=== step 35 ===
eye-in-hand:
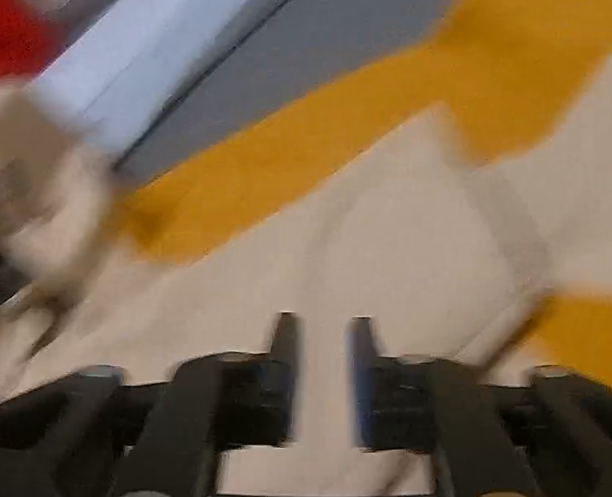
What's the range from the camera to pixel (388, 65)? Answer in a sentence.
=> That's 349 mm.
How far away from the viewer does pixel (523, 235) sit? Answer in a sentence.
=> I'd estimate 226 mm.
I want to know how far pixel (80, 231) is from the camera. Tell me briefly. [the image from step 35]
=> 339 mm.
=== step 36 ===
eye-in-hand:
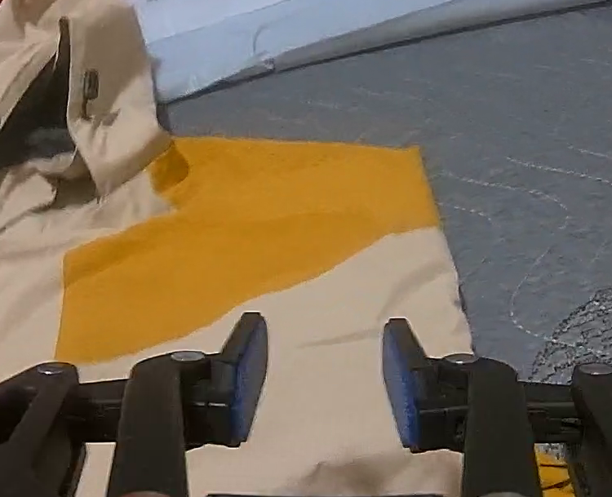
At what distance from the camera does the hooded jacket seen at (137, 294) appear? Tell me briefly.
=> Somewhere near 354 mm.
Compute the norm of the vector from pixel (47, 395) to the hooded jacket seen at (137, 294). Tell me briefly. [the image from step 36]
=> ~277 mm
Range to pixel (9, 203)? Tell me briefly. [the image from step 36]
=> Approximately 442 mm.
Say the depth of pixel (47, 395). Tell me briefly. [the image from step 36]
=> 84 mm, roughly.
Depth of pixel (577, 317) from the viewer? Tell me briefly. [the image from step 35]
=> 196 mm.
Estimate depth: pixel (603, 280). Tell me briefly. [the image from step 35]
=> 193 mm or so.
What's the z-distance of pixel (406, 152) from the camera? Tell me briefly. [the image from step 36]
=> Roughly 440 mm from the viewpoint.
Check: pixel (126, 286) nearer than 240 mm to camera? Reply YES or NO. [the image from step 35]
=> NO
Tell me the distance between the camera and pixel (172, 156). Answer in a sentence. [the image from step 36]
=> It's 451 mm away.
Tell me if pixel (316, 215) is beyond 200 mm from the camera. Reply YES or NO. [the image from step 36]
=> YES
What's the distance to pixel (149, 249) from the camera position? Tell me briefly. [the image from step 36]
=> Approximately 378 mm.
